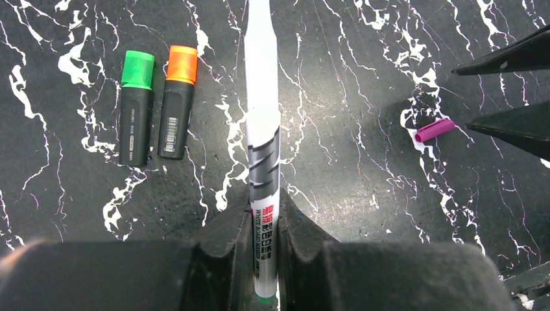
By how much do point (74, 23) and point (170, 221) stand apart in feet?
0.71

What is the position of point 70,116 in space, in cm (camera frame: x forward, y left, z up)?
(26.8, 19.2, 4.0)

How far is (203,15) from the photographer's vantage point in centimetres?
28.4

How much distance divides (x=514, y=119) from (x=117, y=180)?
1.152 feet

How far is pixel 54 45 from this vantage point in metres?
0.27

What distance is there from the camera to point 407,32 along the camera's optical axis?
1.007 feet

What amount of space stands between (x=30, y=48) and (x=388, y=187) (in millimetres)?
383

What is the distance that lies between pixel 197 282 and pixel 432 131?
31.6 cm

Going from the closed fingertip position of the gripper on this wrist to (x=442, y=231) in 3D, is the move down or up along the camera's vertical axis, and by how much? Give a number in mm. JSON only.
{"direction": "down", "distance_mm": 62}

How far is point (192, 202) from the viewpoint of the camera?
10.90 inches

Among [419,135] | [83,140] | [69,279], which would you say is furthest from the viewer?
[419,135]

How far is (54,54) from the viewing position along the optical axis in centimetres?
26.8

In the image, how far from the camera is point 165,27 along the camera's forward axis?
280mm

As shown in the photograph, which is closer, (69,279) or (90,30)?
(69,279)

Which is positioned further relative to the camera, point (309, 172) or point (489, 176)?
point (489, 176)

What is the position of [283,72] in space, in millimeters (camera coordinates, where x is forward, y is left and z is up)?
(291, -14, 89)

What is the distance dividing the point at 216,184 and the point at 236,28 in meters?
0.16

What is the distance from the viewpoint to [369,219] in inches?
11.60

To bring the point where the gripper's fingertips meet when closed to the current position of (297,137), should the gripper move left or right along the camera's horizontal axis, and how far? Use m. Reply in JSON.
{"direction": "right", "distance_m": 0.031}

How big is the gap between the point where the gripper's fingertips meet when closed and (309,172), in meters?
0.15

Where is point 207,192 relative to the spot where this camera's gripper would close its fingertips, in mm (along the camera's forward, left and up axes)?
(129, 59, -17)

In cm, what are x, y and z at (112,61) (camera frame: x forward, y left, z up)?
(27.4, 15.5, 9.5)

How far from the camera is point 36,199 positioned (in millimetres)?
262

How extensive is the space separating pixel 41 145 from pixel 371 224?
1.101 feet

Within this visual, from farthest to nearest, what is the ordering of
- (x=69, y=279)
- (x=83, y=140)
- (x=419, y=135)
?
1. (x=419, y=135)
2. (x=83, y=140)
3. (x=69, y=279)

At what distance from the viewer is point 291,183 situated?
0.29m

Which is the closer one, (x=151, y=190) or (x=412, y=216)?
(x=151, y=190)
